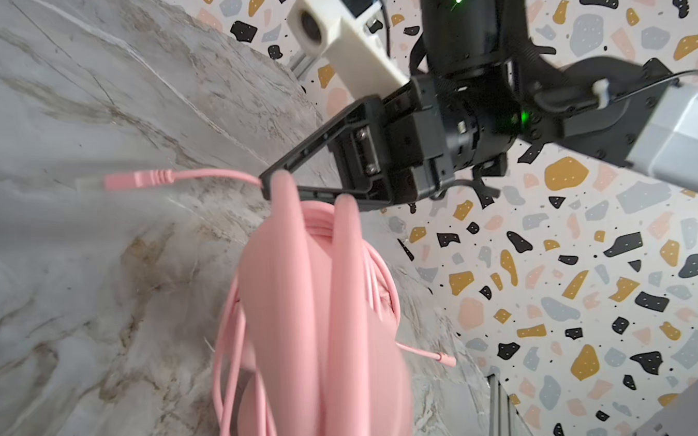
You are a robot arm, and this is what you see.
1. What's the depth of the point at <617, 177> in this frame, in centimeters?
61.2 centimeters
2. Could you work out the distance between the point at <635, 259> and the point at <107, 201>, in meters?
0.761 meters
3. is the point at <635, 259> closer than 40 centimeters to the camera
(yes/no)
No
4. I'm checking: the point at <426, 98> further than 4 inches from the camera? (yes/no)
Yes
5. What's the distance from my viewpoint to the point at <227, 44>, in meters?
0.541 meters
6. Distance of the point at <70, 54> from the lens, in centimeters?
27.7 centimeters
